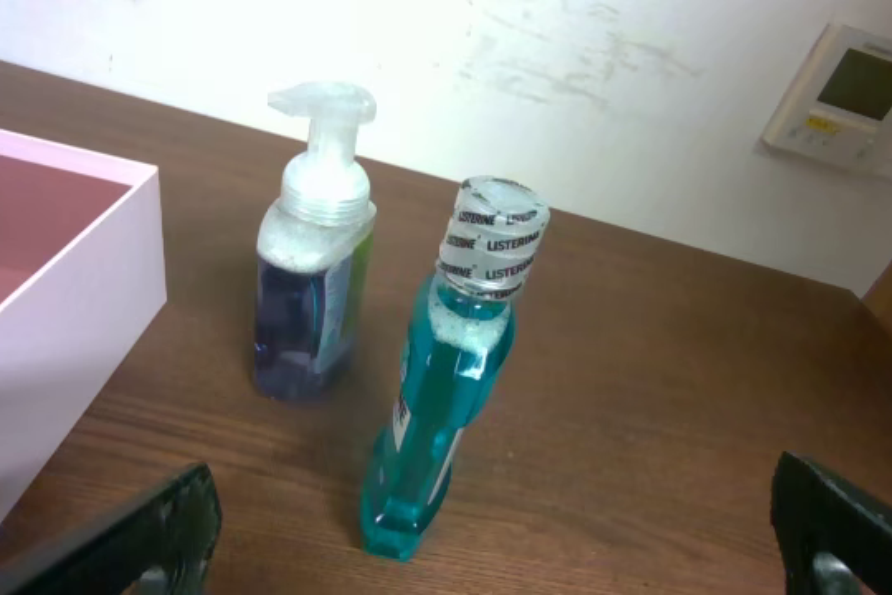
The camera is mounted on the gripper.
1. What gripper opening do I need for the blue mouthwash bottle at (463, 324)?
My estimate is 3.6 centimeters.
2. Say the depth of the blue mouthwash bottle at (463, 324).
Its depth is about 18.5 centimeters.
